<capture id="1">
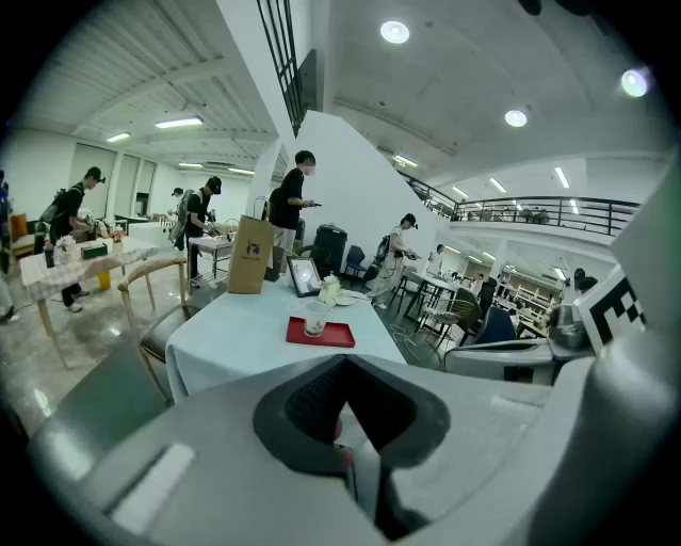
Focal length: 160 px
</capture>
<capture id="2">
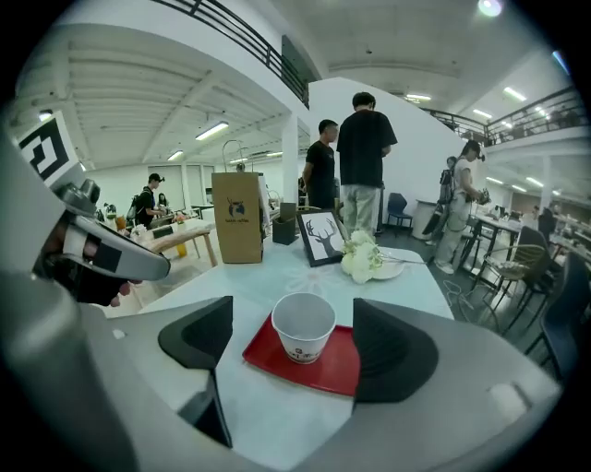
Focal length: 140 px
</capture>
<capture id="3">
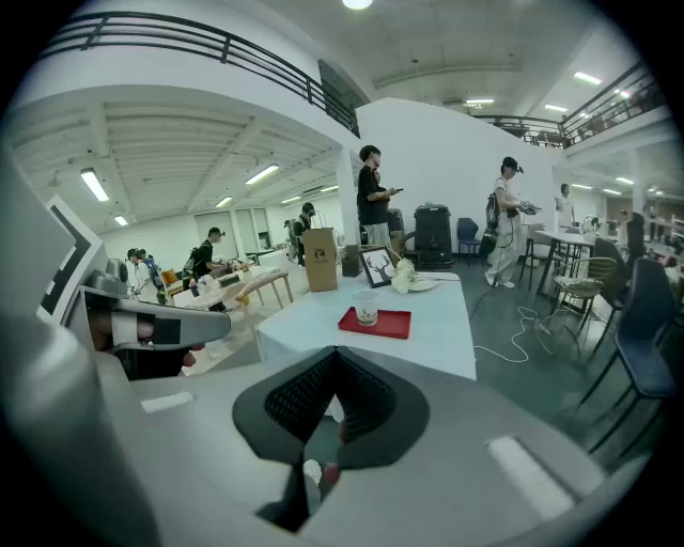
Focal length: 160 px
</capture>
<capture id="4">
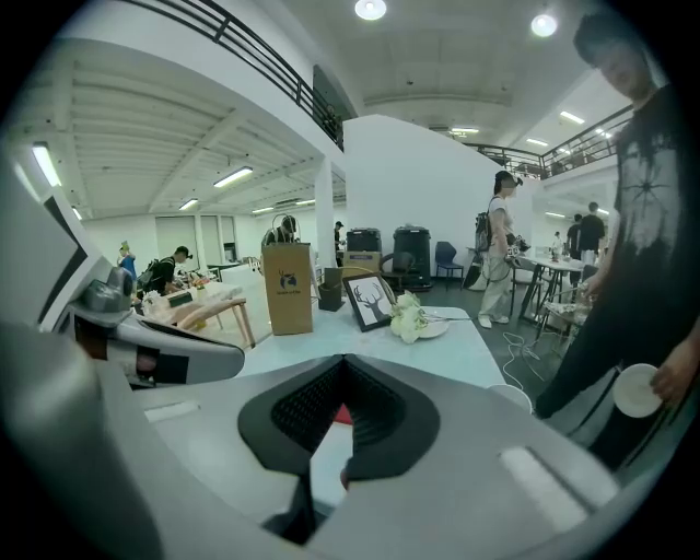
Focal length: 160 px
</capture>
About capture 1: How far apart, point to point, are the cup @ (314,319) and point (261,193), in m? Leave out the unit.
2.76
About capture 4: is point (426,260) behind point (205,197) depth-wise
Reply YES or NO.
NO
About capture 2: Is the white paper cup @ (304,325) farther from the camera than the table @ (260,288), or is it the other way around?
table
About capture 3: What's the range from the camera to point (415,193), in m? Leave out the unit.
2.76
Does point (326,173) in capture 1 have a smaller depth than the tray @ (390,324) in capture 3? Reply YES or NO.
NO
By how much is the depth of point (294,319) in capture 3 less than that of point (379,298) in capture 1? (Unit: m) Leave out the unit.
1.96
